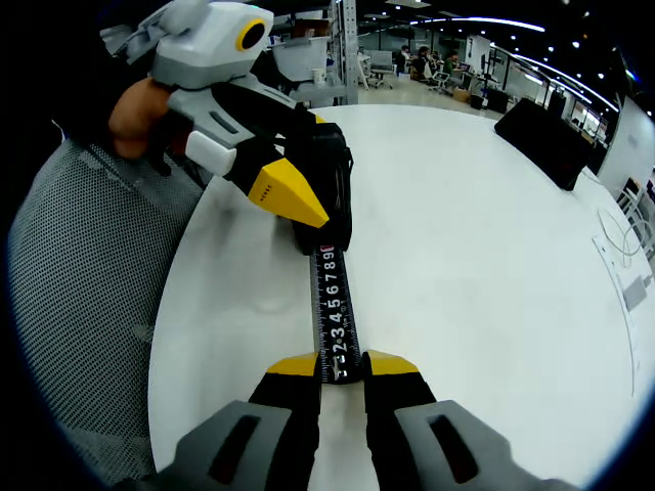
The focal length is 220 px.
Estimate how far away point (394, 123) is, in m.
0.343
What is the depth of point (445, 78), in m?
2.750
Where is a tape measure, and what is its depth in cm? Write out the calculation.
Location: (335, 331)
Opposite edges: (314, 318), (353, 311)
Span in pixels = sqrt((353 - 314)^2 + (318 - 311)^2) = 40 px
Physical span: about 2.4 cm
Distance = focal length * physical span / span in pixels = 220 * 2.4 / 40 = 13.2 cm
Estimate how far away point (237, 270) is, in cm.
17.0
